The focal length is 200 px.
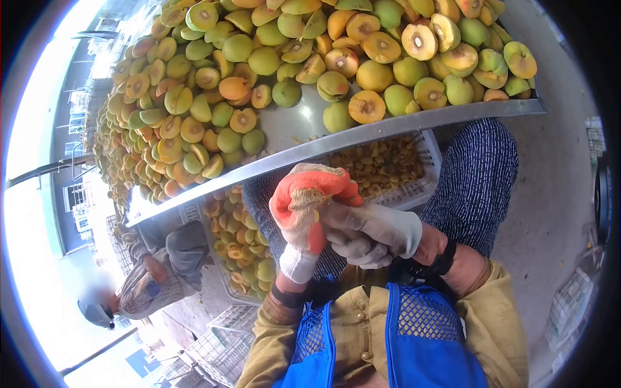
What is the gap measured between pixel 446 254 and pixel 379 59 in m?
0.308

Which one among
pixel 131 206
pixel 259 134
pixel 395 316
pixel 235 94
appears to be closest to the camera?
pixel 395 316

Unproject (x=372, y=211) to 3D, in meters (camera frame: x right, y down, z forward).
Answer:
(0.075, 0.013, 0.228)

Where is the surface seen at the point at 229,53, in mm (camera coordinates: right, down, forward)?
(-138, -257, 255)

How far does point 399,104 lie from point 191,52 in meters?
0.392

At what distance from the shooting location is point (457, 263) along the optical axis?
0.720 feet

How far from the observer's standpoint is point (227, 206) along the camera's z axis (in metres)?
0.688

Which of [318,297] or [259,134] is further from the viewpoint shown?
[259,134]

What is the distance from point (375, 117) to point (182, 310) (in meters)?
2.465

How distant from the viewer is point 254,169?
1.177 feet

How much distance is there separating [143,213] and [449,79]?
1.161 m

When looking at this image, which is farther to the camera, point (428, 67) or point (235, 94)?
point (235, 94)

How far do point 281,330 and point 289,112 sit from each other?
49.0 centimetres

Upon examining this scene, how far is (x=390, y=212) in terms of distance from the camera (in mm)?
231

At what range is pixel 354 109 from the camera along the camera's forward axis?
285 millimetres

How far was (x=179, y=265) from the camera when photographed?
2.101 feet

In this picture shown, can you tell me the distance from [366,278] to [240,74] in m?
0.471

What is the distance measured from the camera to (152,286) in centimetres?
57.6

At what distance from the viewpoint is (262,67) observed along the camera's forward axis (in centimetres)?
29.6

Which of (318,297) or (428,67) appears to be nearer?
(428,67)

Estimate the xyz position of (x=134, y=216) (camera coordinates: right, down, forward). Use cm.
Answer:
(-101.9, 9.2, 82.7)

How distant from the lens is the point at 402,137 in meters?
0.580

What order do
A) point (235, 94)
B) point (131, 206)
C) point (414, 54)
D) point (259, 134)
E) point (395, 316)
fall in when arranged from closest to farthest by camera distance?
point (395, 316)
point (414, 54)
point (235, 94)
point (259, 134)
point (131, 206)
